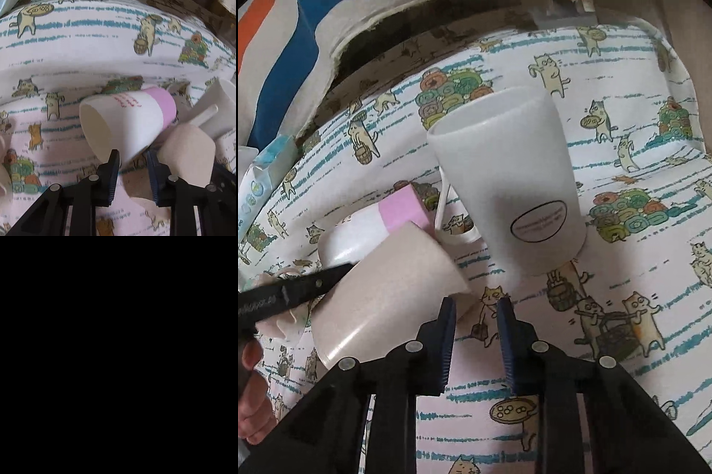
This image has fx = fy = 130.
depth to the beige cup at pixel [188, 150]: 0.11 m
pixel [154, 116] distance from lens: 0.13 m
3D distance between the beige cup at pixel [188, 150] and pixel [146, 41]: 0.13 m
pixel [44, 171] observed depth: 0.14 m
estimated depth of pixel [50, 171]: 0.14 m
